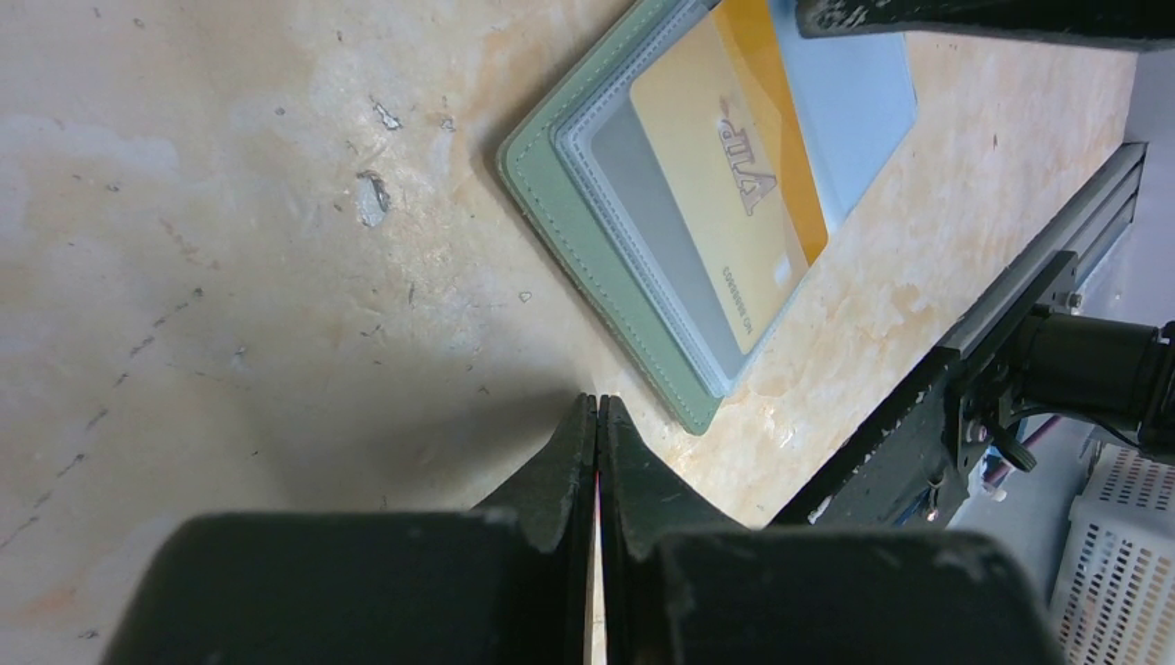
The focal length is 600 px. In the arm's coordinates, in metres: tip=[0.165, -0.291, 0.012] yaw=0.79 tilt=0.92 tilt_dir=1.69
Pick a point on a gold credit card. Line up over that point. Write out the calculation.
Gold credit card: pixel (687, 93)
Going straight down, the gripper lands at: (584, 405)
Error right in the picture: about 0.022 m
Error up in the picture: about 0.076 m
Picture right, in the arm's axes = (cos(yaw), sin(yaw)) = (cos(0.79), sin(0.79)) = (0.704, 0.710)
Picture up, in the arm's axes = (-sin(yaw), cos(yaw)) = (-0.710, 0.704)
Move = error right * picture right + error up * picture up = 0.022 * (0.704, 0.710) + 0.076 * (-0.710, 0.704) = (-0.038, 0.069) m
Goal = tip + move = (0.165, -0.291) + (-0.038, 0.069) = (0.127, -0.222) m
Distance to move = sqrt((-0.038)^2 + 0.069^2) = 0.079 m
Already lined up (within 0.02 m)? 0.079 >= 0.02, so no
